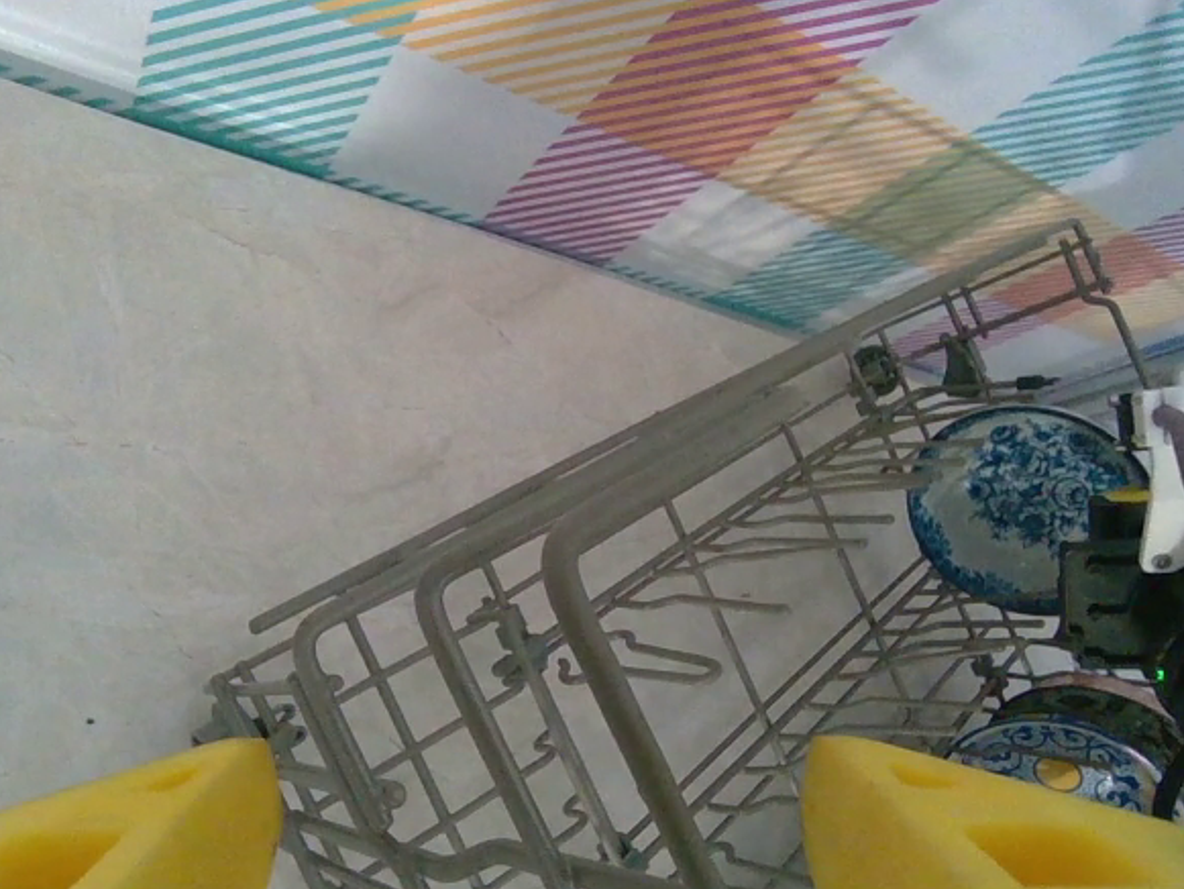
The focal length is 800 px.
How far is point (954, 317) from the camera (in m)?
0.51
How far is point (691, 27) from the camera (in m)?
0.32
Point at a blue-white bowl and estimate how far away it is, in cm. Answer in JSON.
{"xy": [995, 516], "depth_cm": 41.3}
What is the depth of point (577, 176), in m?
0.41
